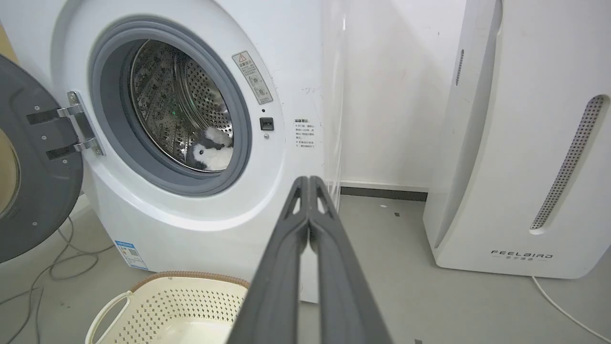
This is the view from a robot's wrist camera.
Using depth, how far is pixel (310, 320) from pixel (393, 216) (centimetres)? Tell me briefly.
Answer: The real-world distance between pixel (310, 320) and pixel (393, 216) is approximately 49.4 cm.
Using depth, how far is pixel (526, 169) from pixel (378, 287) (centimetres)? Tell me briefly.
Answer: The real-world distance between pixel (526, 169) and pixel (378, 287) is approximately 44.2 cm.
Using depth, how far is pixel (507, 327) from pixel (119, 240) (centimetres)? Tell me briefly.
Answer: The real-world distance between pixel (507, 327) and pixel (119, 240) is approximately 101.1 cm.
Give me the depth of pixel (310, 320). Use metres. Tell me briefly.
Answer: In this image, the depth of pixel (310, 320) is roughly 0.567 m.
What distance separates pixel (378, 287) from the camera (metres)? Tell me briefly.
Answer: Pixel (378, 287) sits 0.636 m from the camera.
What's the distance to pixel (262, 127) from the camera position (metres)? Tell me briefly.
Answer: In this image, the depth of pixel (262, 127) is roughly 0.396 m.
